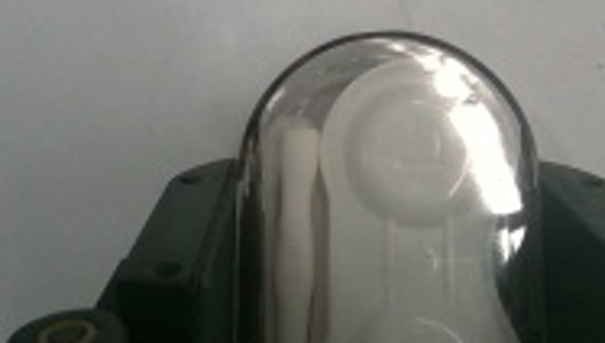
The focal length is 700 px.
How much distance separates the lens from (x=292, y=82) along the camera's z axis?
0.282ft

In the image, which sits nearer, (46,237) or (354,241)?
(354,241)

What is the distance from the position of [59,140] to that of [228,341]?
54 millimetres

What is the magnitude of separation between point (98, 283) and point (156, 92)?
3.3 cm

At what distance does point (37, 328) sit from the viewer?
0.069 meters

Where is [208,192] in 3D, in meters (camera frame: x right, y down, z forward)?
(-0.012, 0.003, 0.087)

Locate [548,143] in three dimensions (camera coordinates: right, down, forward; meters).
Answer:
(0.040, -0.004, 0.113)

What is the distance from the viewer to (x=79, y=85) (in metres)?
0.118

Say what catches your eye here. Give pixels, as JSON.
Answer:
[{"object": "clear oval case", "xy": [386, 273]}]

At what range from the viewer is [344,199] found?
0.271 ft

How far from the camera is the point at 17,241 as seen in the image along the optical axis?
0.375 feet

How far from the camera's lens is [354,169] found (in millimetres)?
83

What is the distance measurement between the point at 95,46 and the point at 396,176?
0.206 ft

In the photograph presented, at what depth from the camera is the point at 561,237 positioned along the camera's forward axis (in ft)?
0.272

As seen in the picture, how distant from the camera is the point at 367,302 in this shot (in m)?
0.080

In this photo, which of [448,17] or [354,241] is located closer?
[354,241]
